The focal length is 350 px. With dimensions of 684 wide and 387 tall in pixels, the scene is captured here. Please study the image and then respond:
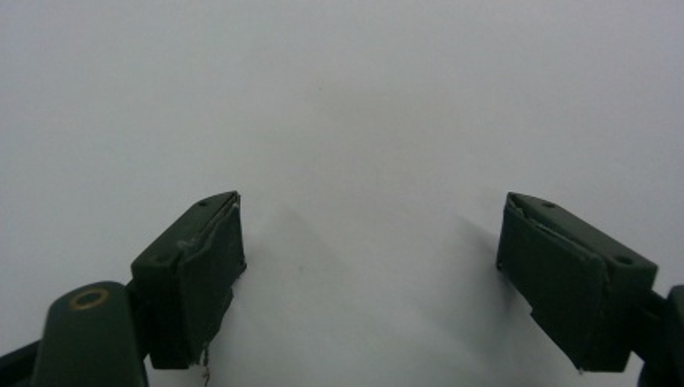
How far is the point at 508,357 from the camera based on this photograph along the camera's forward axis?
9.3 cm

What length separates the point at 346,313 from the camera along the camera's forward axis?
0.097 m

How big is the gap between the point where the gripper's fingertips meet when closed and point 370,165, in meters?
0.018

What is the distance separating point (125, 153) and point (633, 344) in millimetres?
146

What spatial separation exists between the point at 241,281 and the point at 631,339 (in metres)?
0.089

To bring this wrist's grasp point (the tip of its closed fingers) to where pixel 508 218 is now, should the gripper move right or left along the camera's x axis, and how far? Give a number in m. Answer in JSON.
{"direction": "right", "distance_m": 0.032}

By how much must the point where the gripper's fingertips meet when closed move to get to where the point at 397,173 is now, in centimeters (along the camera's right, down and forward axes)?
(1.0, -1.3, 0.7)

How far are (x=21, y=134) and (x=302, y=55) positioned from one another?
10.8 centimetres

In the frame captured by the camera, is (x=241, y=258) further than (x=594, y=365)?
Yes

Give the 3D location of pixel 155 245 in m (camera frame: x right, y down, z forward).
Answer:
(-0.033, 0.009, 0.062)

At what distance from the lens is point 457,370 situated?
0.298 ft

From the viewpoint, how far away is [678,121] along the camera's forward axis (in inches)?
5.35

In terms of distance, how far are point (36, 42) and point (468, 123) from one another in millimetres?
185

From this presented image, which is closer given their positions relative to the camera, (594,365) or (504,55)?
(594,365)

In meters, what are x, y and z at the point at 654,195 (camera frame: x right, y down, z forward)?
(0.107, 0.001, 0.119)

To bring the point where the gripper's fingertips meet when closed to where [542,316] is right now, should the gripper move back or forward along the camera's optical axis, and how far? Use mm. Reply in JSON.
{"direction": "back", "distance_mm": 38}

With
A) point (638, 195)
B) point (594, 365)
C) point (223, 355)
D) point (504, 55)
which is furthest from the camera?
point (504, 55)

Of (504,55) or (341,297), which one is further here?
(504,55)

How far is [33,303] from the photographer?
98 mm

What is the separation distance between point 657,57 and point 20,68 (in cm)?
27.1

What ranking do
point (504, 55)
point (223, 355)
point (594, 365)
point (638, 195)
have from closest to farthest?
point (594, 365), point (223, 355), point (638, 195), point (504, 55)

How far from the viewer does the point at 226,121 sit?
13.0 centimetres

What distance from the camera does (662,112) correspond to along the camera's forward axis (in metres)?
0.138

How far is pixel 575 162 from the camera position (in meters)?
0.125

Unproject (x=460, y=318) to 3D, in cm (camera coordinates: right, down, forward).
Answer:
(3.3, 3.5, 9.7)

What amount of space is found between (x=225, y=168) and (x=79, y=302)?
0.228ft

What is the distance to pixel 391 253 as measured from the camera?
106 mm
